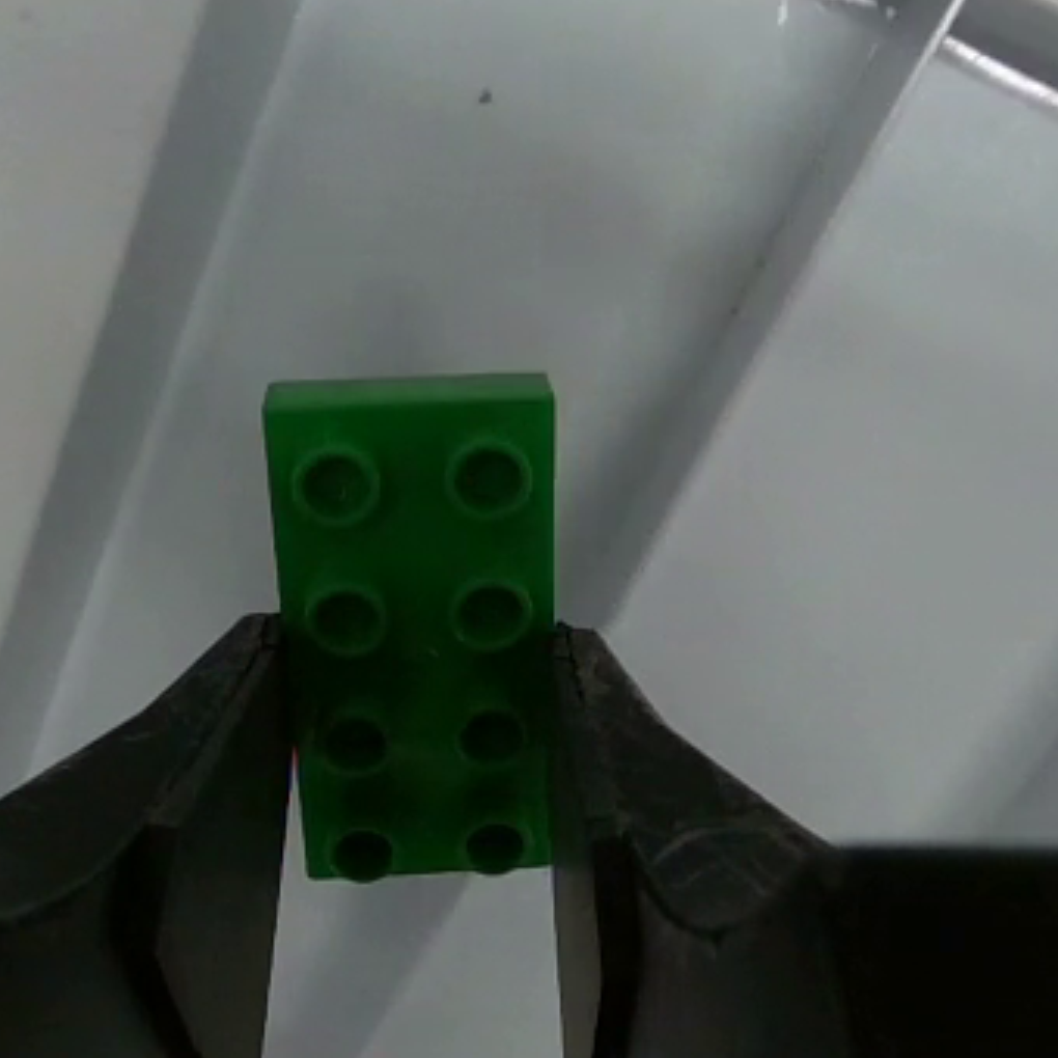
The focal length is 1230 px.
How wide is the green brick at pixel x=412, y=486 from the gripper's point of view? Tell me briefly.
To grasp the green brick at pixel x=412, y=486, the gripper must open about 3.0 cm.
